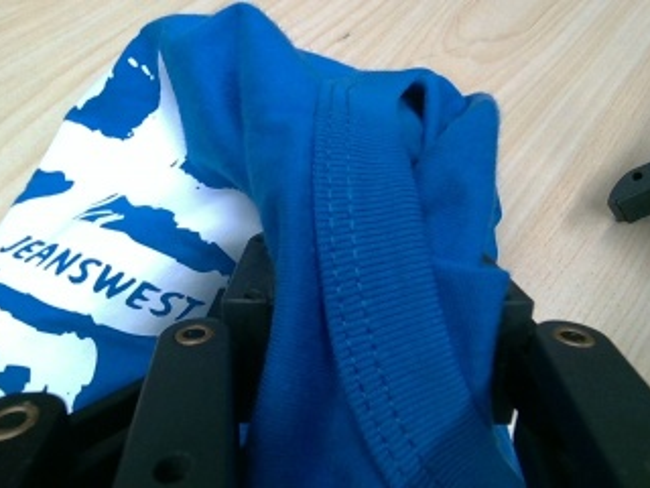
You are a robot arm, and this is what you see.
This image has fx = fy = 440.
The depth at the spot at (x=590, y=177) is 17 cm.
In the depth comparison of the spot at (x=159, y=245) and the spot at (x=579, y=90), the closer one is the spot at (x=159, y=245).
From where the picture was taken, the spot at (x=70, y=192) is about 11 cm away.
From where the picture was taken, the spot at (x=364, y=55) is about 20 cm away.
The depth of the spot at (x=273, y=70) is 8 cm.
From the look of it, the spot at (x=624, y=127) is 19 cm from the camera.
The real-world distance between the spot at (x=624, y=127) and the spot at (x=590, y=177) is approximately 3 cm.
The spot at (x=273, y=70) lies at a distance from the spot at (x=364, y=55) of about 13 cm.
